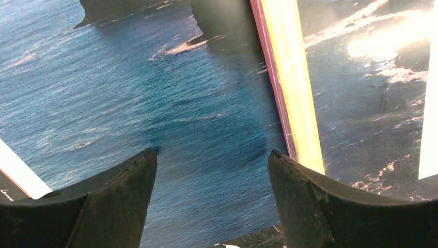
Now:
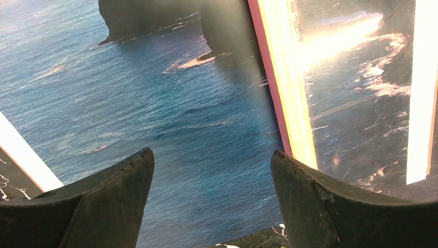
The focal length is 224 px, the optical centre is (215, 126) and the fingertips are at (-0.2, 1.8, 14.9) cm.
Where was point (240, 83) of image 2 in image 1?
[237, 71]
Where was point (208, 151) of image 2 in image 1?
[202, 146]
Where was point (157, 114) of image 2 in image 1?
[144, 106]
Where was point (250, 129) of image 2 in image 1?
[248, 121]
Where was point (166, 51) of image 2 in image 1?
[151, 34]
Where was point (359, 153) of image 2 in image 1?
[368, 146]
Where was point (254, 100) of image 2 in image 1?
[252, 89]
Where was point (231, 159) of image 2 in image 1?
[228, 155]
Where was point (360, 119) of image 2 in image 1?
[369, 108]
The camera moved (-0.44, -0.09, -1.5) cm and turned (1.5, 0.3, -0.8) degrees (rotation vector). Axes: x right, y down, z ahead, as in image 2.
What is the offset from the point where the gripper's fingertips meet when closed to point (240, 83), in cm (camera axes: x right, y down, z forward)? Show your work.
Same point in image 1: (237, 71)
Lens distortion: small
Corrected for the turn = (237, 71) rotated by (-1.5, -0.3, 0.8) degrees = (236, 78)
Disparity in y = 78 - 83 = -5 px, too small to triangulate
Depth: about 14.7 cm
Right of the camera = (x - centre x) * depth / focal length = (240 - 215) * 14.7 / 224 = 1.6 cm
Down from the camera = (y - centre y) * depth / focal length = (83 - 126) * 14.7 / 224 = -2.8 cm
From the fingertips = (right, down, depth) - fingertips = (1.6, -2.8, 14.7) - (-0.2, 1.8, 14.9) = (1.8, -4.6, -0.2) cm
Between the fingers? no
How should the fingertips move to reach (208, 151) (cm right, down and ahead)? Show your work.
Same point in image 1: (202, 146)
Lens distortion: small
Corrected for the turn = (202, 146) rotated by (-1.5, -0.3, 0.8) degrees = (200, 152)
Disparity in x = 200 - 208 = -8 px, too small to triangulate
Depth: about 16.8 cm
Right of the camera = (x - centre x) * depth / focal length = (208 - 215) * 16.8 / 224 = -0.5 cm
Down from the camera = (y - centre y) * depth / focal length = (151 - 126) * 16.8 / 224 = 1.9 cm
From the fingertips = (right, down, depth) - fingertips = (-0.5, 1.9, 16.8) - (-0.2, 1.8, 14.9) = (-0.3, 0.1, 1.9) cm
Between the fingers? maybe
